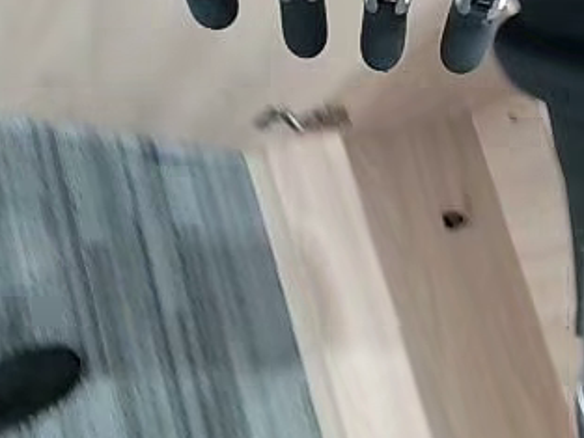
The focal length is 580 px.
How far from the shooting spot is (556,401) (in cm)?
74.3

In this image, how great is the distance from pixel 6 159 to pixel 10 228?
0.234 feet

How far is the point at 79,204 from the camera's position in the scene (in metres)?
0.63

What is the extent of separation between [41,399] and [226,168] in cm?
30.8

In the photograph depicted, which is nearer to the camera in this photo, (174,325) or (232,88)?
(232,88)

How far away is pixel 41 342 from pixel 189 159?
246 mm

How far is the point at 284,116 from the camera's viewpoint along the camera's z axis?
1.939 feet

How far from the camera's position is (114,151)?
0.66 metres

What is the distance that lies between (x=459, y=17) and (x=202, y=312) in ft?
1.79

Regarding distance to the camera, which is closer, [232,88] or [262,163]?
[232,88]

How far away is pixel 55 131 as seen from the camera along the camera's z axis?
63.9cm

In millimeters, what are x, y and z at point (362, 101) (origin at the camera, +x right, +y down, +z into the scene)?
(72, -121, 585)

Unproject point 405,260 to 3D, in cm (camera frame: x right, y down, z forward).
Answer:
(14.0, 4.9, 70.2)

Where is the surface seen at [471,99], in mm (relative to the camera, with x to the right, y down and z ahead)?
(210, -142, 664)

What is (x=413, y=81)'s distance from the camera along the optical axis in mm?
560

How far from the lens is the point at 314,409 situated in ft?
2.23

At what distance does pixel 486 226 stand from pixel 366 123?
237 millimetres

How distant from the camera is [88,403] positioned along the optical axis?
59.2 cm

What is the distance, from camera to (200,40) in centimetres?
45.9

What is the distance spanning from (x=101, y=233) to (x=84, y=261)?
0.03m
